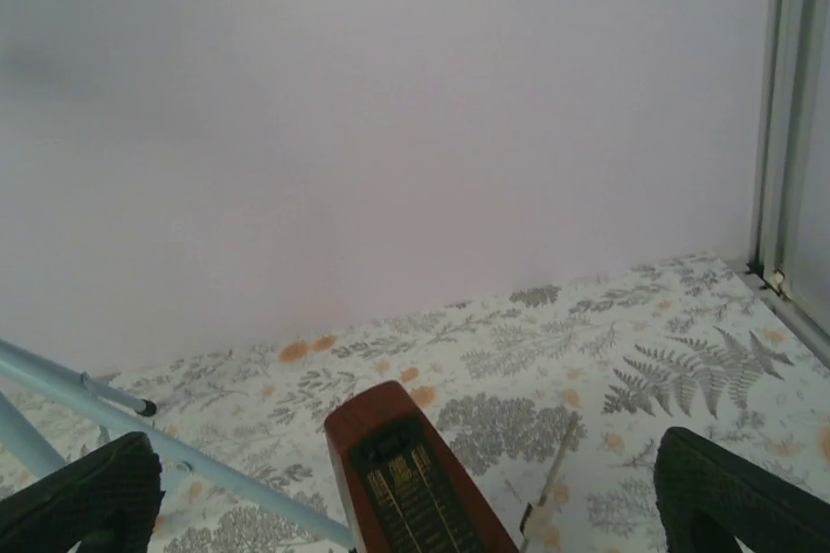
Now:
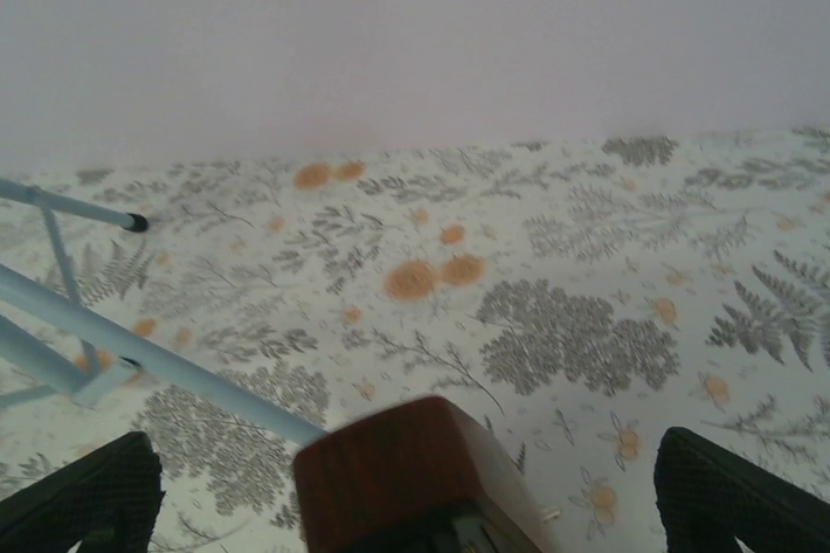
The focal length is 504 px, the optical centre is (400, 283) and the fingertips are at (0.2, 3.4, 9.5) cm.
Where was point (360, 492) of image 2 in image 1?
[362, 421]
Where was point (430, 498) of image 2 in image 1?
[396, 414]
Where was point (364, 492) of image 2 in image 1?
[364, 421]
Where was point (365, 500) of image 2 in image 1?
[365, 423]
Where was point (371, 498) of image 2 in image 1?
[368, 421]
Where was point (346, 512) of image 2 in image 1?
[356, 430]
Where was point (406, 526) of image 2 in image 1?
[386, 427]
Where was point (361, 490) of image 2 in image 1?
[363, 420]
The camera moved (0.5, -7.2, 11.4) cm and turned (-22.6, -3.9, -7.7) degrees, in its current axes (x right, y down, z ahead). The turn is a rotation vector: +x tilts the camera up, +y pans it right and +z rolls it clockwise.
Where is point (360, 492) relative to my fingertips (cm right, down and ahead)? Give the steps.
Match in image 1: (362, 421)
Lens distortion: small
Corrected for the turn = (362, 421) rotated by (22.6, 3.9, 7.7) degrees = (393, 215)
Disparity in y = 215 - 492 = -277 px
Pixels from centre = 215 - 283 = -68 px
Depth = (focal length * move down - pixels from centre * move ahead) / disparity = (504 * (-7.2) - (-68) * 11.4) / (-277) = (-3628.8 - (-775.2)) / (-277) = -2853.6 / (-277) = 10.3 cm
Right of the camera = (x - centre x) * depth / focal length = (360 - 400) * 10.3 / 504 = -0.8 cm
Down from the camera = (y - centre y) * depth / focal length = (492 - 283) * 10.3 / 504 = 4.3 cm
From the fingertips = (right, down, depth) - fingertips = (-0.8, 4.3, 10.3) - (0.2, 3.4, 9.5) = (-1.0, 0.9, 0.8) cm
Between the fingers? maybe
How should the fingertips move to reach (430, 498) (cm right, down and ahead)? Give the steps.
Match in image 1: (396, 414)
Lens distortion: small
Corrected for the turn = (396, 414) rotated by (22.6, 3.9, 7.7) degrees = (427, 213)
Disparity in y = 213 - 498 = -285 px
Pixels from centre = 213 - 283 = -70 px
Depth = (focal length * move down - pixels from centre * move ahead) / disparity = (504 * (-7.2) - (-70) * 11.4) / (-285) = (-3628.8 - (-798)) / (-285) = -2830.8 / (-285) = 9.9 cm
Right of the camera = (x - centre x) * depth / focal length = (430 - 400) * 9.9 / 504 = 0.6 cm
Down from the camera = (y - centre y) * depth / focal length = (498 - 283) * 9.9 / 504 = 4.2 cm
From the fingertips = (right, down, depth) - fingertips = (0.6, 4.2, 9.9) - (0.2, 3.4, 9.5) = (0.4, 0.8, 0.4) cm
Between the fingers? yes
